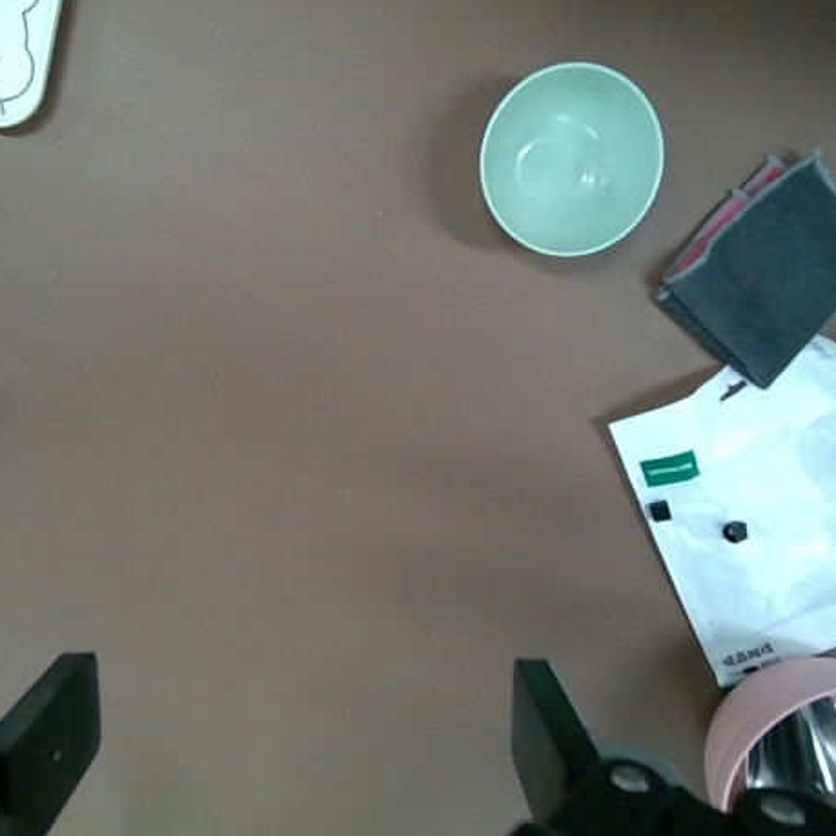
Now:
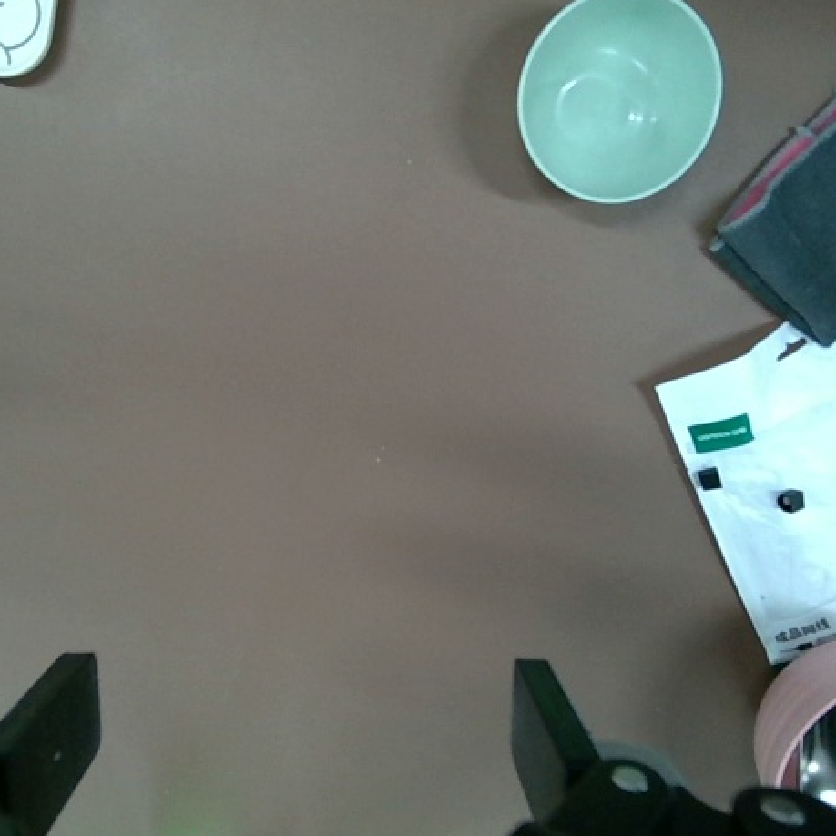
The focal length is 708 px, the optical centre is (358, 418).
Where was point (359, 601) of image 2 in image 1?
[330, 628]
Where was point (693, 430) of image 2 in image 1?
[644, 465]
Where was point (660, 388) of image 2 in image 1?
[613, 426]
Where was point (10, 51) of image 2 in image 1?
[3, 103]
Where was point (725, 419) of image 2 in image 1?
[673, 456]
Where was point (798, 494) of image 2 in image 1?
[742, 525]
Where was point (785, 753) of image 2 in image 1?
[732, 770]
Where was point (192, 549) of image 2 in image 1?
[168, 577]
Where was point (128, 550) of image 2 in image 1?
[106, 579]
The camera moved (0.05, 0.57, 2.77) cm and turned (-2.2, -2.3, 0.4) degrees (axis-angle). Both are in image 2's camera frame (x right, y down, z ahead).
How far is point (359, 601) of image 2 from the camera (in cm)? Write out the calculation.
In image 1: (330, 628)
Lens distortion: small
Corrected for the turn = (330, 628) rotated by (2.2, 2.3, -0.4) degrees = (360, 599)
Parallax in y = 599 - 601 = -2 px, too small to triangulate
Depth ≈ 56.5 cm
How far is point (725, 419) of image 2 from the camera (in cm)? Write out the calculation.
In image 1: (673, 456)
Lens distortion: small
Corrected for the turn = (673, 456) rotated by (2.2, 2.3, -0.4) degrees = (707, 427)
Parallax in x = 707 - 725 = -18 px
Pixels from centre = 707 - 358 = 349 px
Depth = (focal length × move right - pixels from centre × move ahead) / parallax = (708 × 0.05 - 349 × 2.77) / (-18) = (35.4 - 966.73) / (-18) = -931.33 / (-18) = 51.7 cm
